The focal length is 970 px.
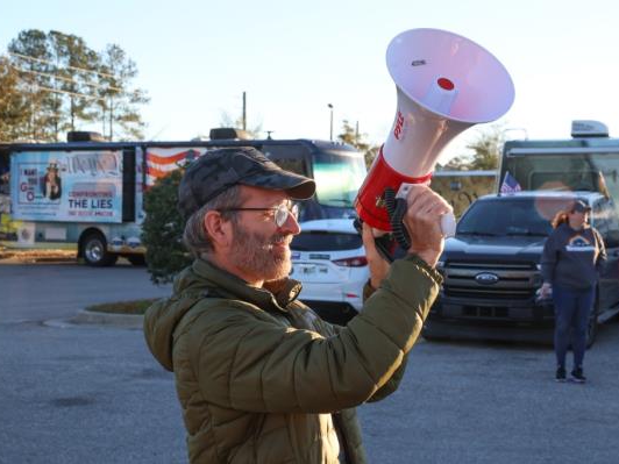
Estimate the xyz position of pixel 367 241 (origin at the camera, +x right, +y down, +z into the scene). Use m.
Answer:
(0.16, 0.03, 2.71)

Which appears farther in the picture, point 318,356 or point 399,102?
point 399,102

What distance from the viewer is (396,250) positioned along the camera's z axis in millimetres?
2614

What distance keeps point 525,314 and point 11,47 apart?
70.7 m

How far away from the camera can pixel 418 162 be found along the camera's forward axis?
2.63 m

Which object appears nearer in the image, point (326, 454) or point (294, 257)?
point (326, 454)

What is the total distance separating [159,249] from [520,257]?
5884 mm

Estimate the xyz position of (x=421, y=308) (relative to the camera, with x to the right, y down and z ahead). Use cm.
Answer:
(25, 17, 215)

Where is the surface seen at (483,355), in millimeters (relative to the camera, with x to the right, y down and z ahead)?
(1905, 1351, 10567)

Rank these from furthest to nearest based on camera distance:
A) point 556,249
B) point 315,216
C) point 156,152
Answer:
1. point 156,152
2. point 315,216
3. point 556,249

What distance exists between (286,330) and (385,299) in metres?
0.26

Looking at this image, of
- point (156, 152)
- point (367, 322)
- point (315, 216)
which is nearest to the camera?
point (367, 322)

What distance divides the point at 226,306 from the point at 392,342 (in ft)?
1.43

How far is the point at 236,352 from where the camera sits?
2167mm

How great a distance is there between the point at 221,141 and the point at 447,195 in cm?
984

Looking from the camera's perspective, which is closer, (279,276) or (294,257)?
(279,276)

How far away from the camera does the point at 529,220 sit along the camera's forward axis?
12343 mm

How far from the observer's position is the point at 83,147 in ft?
87.4

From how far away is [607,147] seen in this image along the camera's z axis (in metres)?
16.6

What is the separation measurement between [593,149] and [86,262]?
14.8 meters

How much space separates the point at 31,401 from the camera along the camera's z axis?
7.95 m

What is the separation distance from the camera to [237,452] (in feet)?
7.42

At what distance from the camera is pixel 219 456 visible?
7.51 ft
